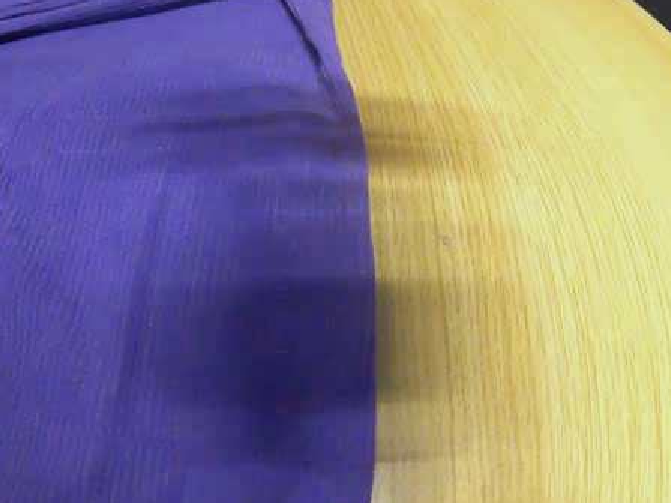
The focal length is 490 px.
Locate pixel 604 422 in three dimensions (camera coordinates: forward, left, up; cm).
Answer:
(14.7, -10.0, -6.1)

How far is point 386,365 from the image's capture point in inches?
5.69

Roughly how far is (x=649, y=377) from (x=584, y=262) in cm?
5.7

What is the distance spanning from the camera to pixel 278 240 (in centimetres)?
15.4

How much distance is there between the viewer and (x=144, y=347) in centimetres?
13.1

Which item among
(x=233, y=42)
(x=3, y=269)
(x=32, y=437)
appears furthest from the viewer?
(x=233, y=42)

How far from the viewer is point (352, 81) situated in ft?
0.690

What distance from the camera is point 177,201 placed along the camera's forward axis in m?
0.155

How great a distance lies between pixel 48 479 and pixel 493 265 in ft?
0.546

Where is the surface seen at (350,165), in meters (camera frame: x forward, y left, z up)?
(0.175, -0.006, 0.036)

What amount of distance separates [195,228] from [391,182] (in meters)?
0.074

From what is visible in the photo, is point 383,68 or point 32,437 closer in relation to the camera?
point 32,437

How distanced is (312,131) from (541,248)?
0.098 metres

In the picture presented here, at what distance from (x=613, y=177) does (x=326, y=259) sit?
159 millimetres

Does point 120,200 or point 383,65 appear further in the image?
point 383,65

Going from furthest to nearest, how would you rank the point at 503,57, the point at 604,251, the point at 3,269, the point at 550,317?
the point at 503,57 > the point at 604,251 > the point at 550,317 > the point at 3,269

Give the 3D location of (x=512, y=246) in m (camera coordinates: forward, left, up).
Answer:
(0.175, -0.066, 0.005)

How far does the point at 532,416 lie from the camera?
0.471 ft

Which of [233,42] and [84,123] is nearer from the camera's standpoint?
[84,123]

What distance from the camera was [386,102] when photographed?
0.674 feet

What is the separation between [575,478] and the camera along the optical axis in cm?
13.5

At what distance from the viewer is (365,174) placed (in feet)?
0.572

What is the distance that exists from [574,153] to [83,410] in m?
0.236
